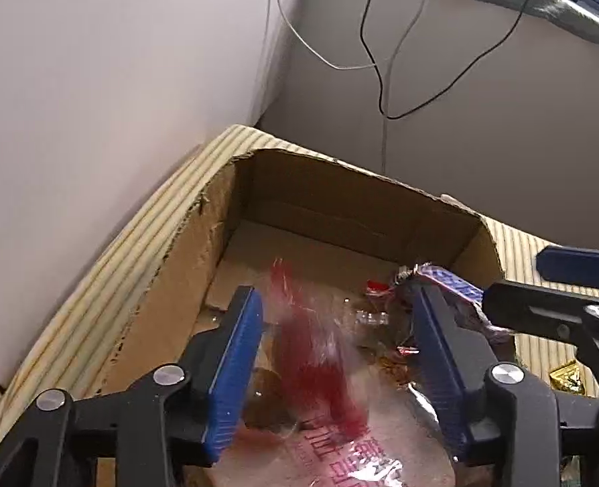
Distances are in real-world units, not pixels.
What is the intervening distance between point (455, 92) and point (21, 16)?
24.14 inches

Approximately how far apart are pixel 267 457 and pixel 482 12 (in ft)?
1.99

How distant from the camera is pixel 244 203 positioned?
10.91 inches

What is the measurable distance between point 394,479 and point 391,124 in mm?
603

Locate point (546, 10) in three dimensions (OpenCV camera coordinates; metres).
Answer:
(0.360, -0.334, 0.451)

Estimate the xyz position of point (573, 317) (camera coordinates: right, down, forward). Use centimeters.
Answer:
(9.2, 2.8, 11.7)

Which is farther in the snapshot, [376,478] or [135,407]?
[376,478]

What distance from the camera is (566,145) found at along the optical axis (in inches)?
23.16

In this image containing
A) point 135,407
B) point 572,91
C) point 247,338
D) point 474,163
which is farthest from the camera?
point 474,163

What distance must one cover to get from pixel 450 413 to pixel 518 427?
17 mm

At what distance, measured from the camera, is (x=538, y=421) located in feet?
0.20

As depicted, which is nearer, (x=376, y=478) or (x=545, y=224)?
(x=376, y=478)

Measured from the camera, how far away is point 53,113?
17.4cm

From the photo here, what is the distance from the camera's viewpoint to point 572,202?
2.161 ft

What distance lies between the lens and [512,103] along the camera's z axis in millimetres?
572

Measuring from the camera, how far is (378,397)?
0.596ft

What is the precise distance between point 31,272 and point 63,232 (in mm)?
35

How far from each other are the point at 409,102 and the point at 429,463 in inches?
22.86

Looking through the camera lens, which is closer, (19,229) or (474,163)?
(19,229)

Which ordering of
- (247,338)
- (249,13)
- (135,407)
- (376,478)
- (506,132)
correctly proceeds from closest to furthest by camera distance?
(135,407), (247,338), (376,478), (249,13), (506,132)

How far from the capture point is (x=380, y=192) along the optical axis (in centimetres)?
25.8

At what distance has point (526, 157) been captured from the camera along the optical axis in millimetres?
627

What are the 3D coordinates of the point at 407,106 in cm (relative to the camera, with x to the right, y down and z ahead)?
(17.6, -22.2, 63.1)
